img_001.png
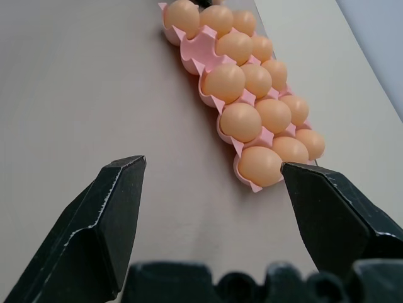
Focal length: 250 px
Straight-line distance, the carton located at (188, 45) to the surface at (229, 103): 8.5 centimeters.
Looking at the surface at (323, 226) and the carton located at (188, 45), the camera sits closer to the surface at (323, 226).
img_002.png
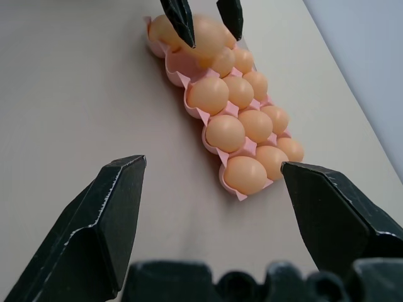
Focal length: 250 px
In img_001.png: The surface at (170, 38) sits 28.4 centimeters from the camera.
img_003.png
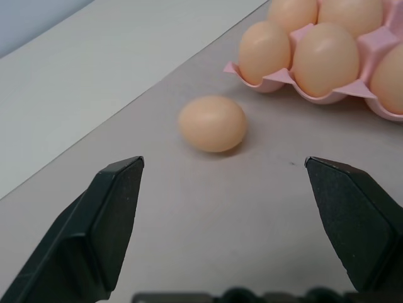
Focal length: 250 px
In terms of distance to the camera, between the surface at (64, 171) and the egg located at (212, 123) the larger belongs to the surface at (64, 171).
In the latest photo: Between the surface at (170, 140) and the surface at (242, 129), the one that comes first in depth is the surface at (242, 129).
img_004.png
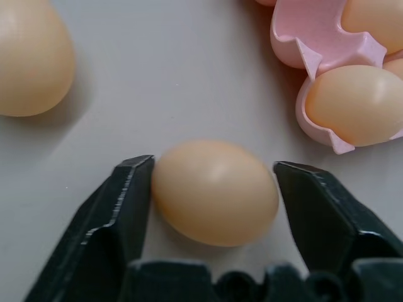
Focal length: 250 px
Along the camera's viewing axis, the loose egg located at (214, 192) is 7.8 centimeters out.
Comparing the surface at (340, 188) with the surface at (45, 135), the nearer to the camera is the surface at (340, 188).
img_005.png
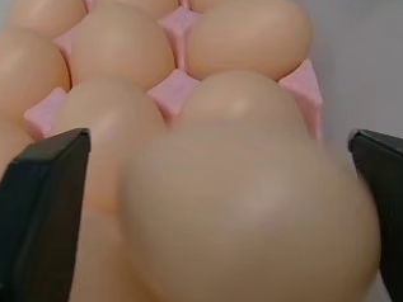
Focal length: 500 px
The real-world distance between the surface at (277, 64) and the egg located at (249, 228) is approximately 10.5 centimeters.
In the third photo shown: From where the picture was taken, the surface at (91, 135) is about 24.0 centimeters away.
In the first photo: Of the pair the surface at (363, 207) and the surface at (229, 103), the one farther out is the surface at (229, 103).
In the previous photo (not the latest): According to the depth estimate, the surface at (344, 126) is 10.8 centimeters from the camera.
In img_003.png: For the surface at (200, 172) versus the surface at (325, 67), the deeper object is the surface at (200, 172).
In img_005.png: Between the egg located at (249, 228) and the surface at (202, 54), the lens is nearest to the egg located at (249, 228).
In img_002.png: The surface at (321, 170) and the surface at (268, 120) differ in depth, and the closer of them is the surface at (321, 170).
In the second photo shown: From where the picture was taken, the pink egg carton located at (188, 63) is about 29.2 centimeters away.
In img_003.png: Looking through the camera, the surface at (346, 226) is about 7.6 centimeters away.
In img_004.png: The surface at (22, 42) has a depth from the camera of 7.3 centimeters.
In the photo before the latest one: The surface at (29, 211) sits 8.8 centimeters from the camera.
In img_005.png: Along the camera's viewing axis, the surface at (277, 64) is 17.1 centimeters out.
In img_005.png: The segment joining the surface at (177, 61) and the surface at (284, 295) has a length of 12.5 centimeters.
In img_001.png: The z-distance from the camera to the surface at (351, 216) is 6.3 centimeters.
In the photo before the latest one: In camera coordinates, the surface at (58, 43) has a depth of 8.1 centimeters.
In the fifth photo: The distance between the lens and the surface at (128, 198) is 9.5 centimeters.
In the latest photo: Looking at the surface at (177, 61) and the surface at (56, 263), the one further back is the surface at (177, 61).
